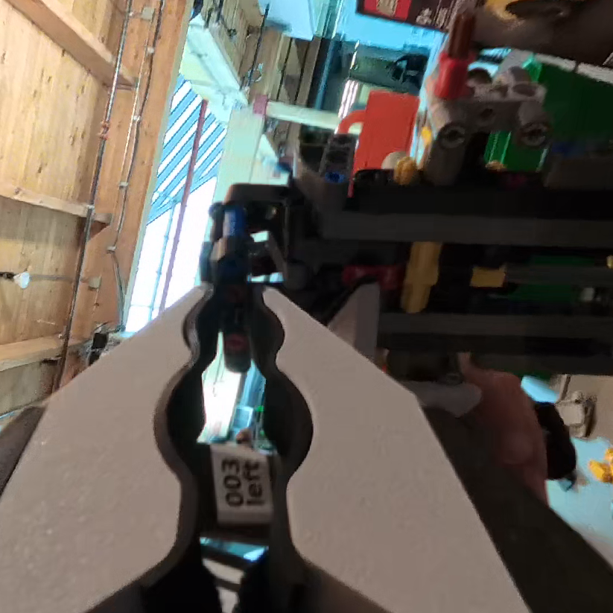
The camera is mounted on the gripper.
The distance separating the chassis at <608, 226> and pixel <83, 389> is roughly 5 in.
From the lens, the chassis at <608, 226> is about 6 in away.
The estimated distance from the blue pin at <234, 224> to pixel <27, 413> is 3 in.
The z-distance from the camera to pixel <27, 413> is 3 in.
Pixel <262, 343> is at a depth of 5 in.
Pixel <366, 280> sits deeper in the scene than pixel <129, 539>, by 4 in.
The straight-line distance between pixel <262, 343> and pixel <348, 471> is 2 in.
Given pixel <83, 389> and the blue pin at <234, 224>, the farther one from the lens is the blue pin at <234, 224>.
